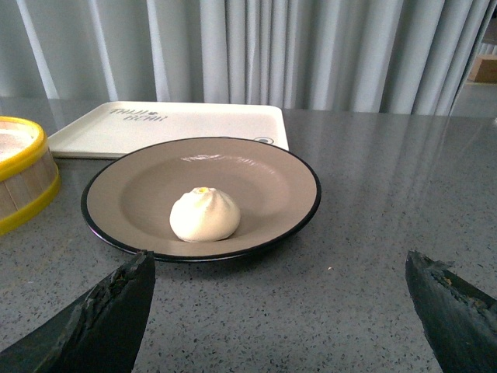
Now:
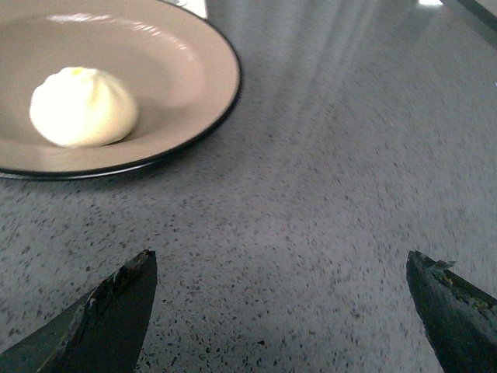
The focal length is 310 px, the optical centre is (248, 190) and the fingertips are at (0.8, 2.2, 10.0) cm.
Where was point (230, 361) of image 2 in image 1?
out of view
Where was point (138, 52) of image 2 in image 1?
[239, 177]
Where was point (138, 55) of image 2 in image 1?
[239, 179]
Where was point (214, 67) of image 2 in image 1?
[297, 184]
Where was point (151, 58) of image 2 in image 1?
[249, 181]
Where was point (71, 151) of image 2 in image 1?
[193, 244]
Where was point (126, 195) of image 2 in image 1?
[227, 283]
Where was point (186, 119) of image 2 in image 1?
[276, 222]
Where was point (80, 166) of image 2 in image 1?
[199, 253]
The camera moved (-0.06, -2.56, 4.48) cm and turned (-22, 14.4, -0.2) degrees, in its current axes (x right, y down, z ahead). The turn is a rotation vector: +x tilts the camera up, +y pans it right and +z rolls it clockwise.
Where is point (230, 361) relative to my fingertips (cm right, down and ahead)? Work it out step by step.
Match in image 1: out of view, so can't triangulate
Depth by eye ≈ 15.8 cm
Right of the camera = (x - centre x) · depth / focal length = (230 - 248) · 15.8 / 310 = -0.9 cm
Down from the camera = (y - centre y) · depth / focal length = (361 - 190) · 15.8 / 310 = 8.7 cm
Offset = (right, down, depth) - fingertips = (-0.9, 8.7, 15.8) - (0.8, 2.2, 10.0) = (-1.7, 6.5, 5.8) cm
If I closed now, would that point be between the fingertips? no
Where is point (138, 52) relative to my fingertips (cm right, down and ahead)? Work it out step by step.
Match in image 1: (239, 177)
Lens distortion: small
With the camera's turn undone = (239, 177) rotated by (22, -14.4, 0.2) degrees = (153, 45)
Parallax in x = 153 - 138 = 15 px
Pixels from centre = 153 - 248 = -95 px
Depth = (focal length · move right - pixels from centre · move ahead) / parallax = (310 · (-0.06) - (-95) · 4.48) / 15 = (-18.6 - (-425.6)) / 15 = 407 / 15 = 27.1 cm
Right of the camera ≈ -9.7 cm
Down from the camera ≈ -12.2 cm
Offset = (right, down, depth) - fingertips = (-9.7, -12.2, 27.1) - (0.8, 2.2, 10.0) = (-10.5, -14.4, 17.1) cm
If I closed now, would that point be between the fingertips? no
